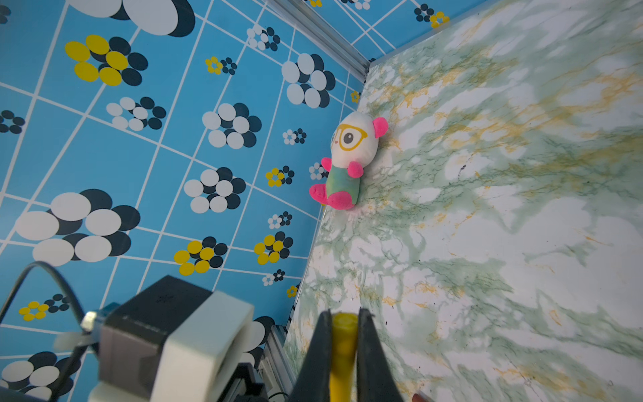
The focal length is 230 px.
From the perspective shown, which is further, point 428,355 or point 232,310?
point 428,355

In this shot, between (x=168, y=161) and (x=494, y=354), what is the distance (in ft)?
1.933

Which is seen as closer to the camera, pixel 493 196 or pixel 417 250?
pixel 493 196

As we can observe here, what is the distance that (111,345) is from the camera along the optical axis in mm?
81

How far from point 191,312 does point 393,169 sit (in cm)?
37.3

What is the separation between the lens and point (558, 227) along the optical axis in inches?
8.51

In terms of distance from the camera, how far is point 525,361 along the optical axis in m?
0.208

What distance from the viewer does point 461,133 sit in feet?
1.073

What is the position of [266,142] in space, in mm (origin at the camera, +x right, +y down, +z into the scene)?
(-179, -121, 547)

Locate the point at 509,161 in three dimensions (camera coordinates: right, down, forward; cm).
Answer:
(20.1, -3.8, 26.7)

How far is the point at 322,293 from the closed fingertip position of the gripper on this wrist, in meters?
0.416

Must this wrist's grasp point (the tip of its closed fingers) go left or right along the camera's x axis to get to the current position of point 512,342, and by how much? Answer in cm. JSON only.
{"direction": "right", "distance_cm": 16.9}

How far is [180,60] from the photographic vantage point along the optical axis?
43.8 centimetres

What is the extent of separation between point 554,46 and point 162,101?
618 millimetres

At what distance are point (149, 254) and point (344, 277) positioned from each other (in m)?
0.397

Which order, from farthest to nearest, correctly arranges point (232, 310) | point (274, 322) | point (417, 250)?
1. point (274, 322)
2. point (417, 250)
3. point (232, 310)

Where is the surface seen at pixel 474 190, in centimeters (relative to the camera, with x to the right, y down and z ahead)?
(17.3, -0.7, 28.9)

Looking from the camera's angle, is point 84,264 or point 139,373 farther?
point 84,264

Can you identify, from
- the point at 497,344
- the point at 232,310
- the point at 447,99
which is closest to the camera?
the point at 232,310

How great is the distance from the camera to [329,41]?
57.5 centimetres

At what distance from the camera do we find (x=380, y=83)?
529 millimetres

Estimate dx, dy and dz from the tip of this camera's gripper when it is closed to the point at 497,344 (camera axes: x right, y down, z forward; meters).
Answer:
(0.160, 0.092, 0.134)

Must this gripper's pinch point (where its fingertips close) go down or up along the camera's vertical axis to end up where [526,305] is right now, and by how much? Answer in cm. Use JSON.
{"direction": "down", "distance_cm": 5.0}

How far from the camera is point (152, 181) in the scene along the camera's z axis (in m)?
0.439

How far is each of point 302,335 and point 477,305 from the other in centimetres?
38.4

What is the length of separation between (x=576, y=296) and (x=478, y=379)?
0.397 feet

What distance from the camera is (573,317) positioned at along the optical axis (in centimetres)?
19.3
